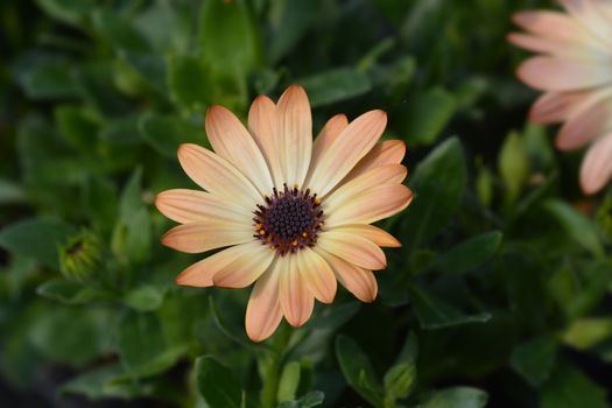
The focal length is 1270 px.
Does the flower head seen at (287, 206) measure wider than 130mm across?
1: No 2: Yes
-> 1
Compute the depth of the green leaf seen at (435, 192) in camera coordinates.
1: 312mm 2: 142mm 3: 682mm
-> 1
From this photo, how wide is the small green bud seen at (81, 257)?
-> 10mm
